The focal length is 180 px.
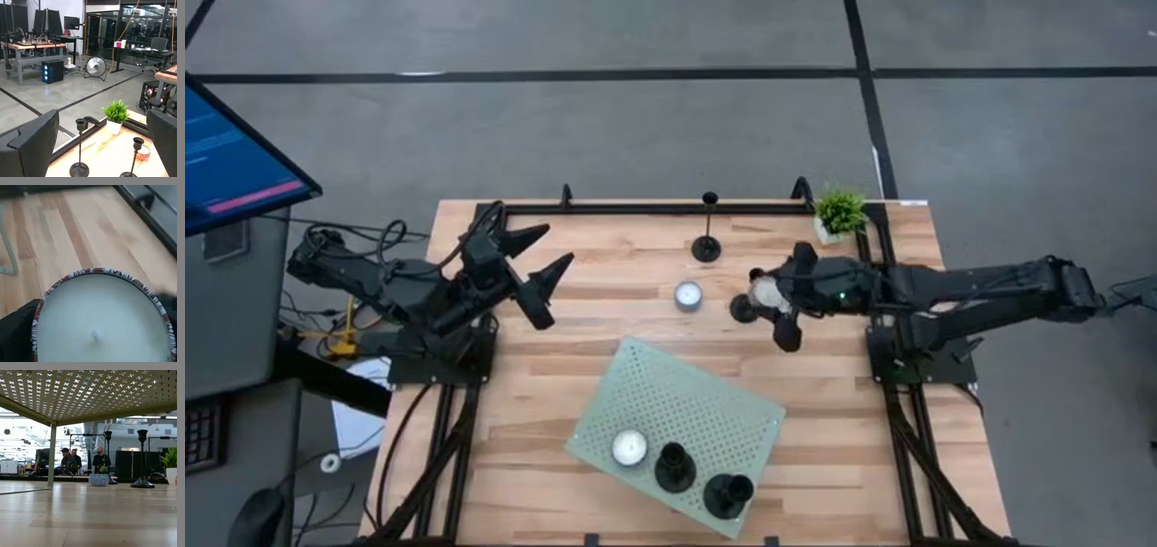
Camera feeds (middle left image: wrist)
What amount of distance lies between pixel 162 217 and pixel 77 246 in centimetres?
196.9

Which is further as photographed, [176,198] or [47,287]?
[176,198]

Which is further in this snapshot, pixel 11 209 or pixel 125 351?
pixel 11 209

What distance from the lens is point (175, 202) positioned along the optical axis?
7.613 feet

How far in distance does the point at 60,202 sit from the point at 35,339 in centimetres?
54.8

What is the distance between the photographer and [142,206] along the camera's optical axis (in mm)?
560

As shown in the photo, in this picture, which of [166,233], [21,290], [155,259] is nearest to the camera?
[21,290]

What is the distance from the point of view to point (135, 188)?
2461 mm

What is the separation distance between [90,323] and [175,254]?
420mm

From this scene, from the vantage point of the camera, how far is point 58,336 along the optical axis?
86mm

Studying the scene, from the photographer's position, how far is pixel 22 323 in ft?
0.241

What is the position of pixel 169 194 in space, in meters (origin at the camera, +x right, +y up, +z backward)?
(1.022, 0.998, -2.389)

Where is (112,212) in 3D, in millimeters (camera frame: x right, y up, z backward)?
(69, 183, -556)

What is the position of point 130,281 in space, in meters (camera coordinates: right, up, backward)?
(0.021, -0.004, -0.094)

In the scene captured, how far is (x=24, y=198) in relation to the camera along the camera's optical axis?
1.845 feet

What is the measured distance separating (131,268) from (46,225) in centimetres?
24.9

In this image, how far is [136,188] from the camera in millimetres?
2467

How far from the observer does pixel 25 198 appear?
1.846ft

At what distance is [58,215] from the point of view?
52.1cm

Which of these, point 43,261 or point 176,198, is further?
point 176,198

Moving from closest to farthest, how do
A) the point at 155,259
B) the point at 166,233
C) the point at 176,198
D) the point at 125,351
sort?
the point at 125,351 < the point at 155,259 < the point at 166,233 < the point at 176,198

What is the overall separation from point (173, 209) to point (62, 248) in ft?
7.496

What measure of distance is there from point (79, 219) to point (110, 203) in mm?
138
